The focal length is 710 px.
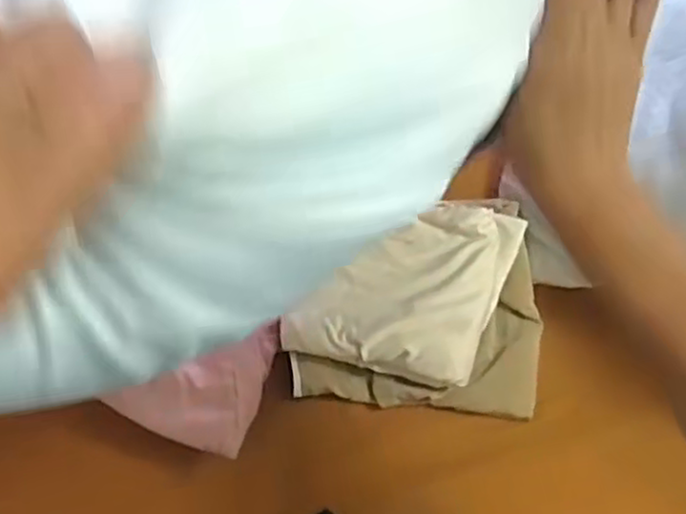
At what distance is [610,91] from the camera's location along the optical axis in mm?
379

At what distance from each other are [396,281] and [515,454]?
0.661 ft

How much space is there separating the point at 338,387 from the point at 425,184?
15.17 inches

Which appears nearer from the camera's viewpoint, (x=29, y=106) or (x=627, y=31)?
(x=29, y=106)

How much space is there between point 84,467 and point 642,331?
581 millimetres

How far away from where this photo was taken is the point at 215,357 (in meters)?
0.62

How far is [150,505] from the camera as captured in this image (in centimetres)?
75.0

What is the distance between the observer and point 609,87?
0.38 metres

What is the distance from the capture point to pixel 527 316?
0.70 meters

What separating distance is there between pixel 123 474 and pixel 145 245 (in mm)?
588

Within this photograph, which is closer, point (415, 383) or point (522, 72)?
point (522, 72)

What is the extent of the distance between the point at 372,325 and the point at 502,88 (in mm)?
324

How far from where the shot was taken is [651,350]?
36.6 cm

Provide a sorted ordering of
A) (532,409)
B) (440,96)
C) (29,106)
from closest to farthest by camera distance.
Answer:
(29,106) < (440,96) < (532,409)

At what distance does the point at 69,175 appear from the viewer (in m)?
0.15

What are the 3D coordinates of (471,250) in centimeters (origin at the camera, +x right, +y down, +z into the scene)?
(12.0, -0.6, 66.9)

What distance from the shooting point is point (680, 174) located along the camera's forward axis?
606 mm

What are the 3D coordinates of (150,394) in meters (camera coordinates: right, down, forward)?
(-0.165, 0.118, 0.601)

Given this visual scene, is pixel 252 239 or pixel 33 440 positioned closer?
pixel 252 239

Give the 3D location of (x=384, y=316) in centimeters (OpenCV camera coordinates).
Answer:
(3.8, 5.4, 65.4)

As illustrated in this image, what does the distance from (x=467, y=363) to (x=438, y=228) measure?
0.428 ft

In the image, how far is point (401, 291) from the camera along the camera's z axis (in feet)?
2.17

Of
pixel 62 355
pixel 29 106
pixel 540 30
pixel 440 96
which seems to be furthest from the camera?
pixel 540 30
